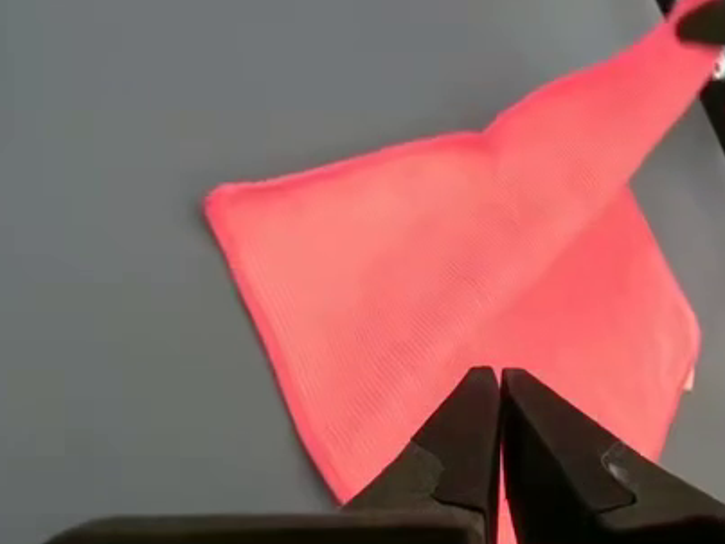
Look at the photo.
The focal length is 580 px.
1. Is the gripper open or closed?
Closed or nearly closed
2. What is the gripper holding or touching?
The fingers at the bottom are over the pinkish-red cloth, but it isn't clear that they are gripping or touching it.
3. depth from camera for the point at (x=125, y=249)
0.200m
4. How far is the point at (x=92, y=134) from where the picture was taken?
0.204m
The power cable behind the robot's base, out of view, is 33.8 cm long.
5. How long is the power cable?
33.8 cm
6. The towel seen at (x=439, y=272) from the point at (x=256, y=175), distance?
0.097m
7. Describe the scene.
A bright pinkish-red cloth lies on a plain grey surface, with one part stretched toward the top right corner, where something dark overlaps it. Black gripper fingers reach in from the bottom edge over the cloth.
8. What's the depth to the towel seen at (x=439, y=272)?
0.278m
